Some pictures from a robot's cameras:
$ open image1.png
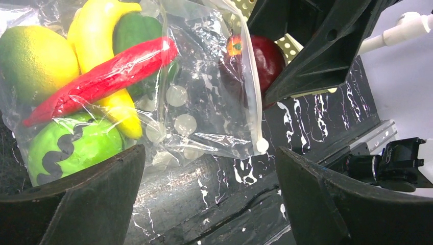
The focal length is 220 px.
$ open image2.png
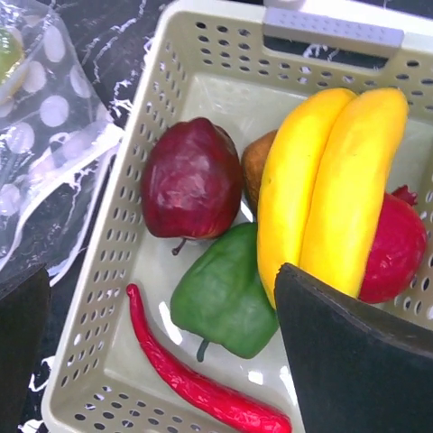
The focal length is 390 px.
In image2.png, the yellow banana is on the right.
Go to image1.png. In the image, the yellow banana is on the left.
